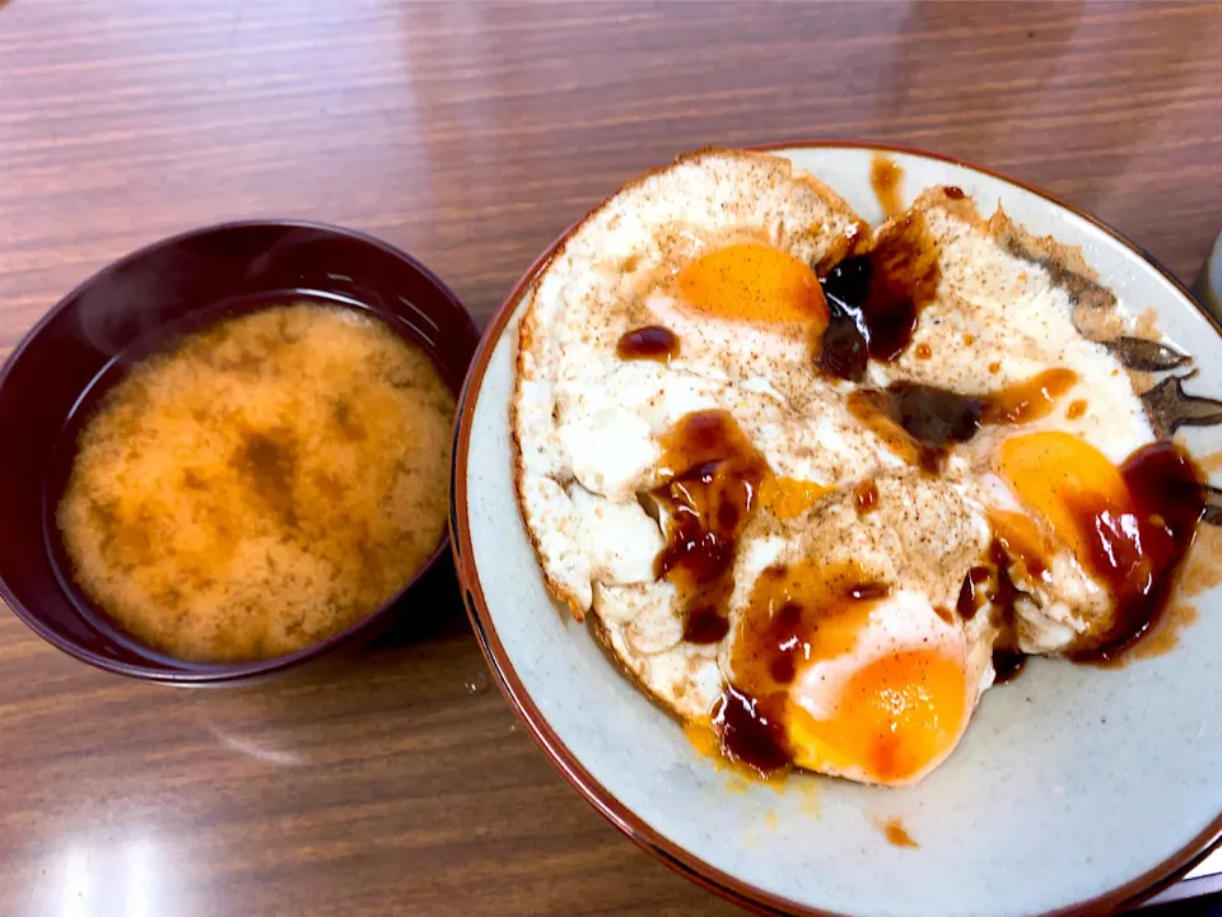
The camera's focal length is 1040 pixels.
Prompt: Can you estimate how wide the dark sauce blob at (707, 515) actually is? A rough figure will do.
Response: Approximately 2 centimeters

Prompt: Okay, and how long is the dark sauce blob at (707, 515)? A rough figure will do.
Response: Approximately 5 centimeters

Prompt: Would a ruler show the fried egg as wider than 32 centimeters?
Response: No

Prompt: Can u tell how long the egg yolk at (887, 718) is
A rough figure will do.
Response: Approximately 4 centimeters

